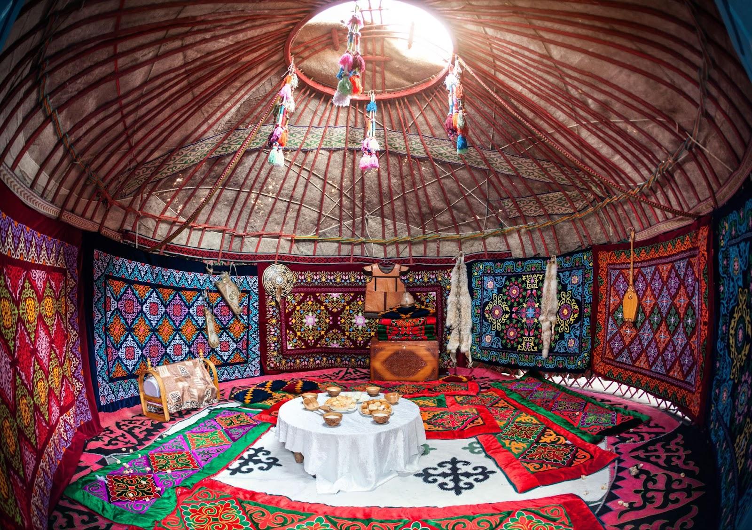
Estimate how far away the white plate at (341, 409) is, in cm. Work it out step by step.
Edges: (329, 408), (357, 408)
Actual size ≈ 20.4 cm
Apparent size = 357 − 329 = 28 px
Focal length ≈ 480 px
Depth = focal length × actual size ÷ apparent size = 480 × 20.4 ÷ 28 = 349.7 cm
